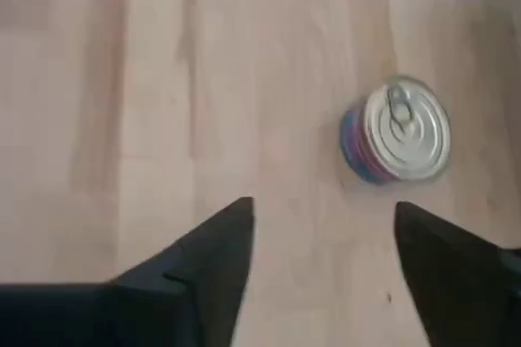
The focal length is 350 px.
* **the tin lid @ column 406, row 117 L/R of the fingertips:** right
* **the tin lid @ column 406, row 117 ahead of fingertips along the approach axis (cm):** 17.4
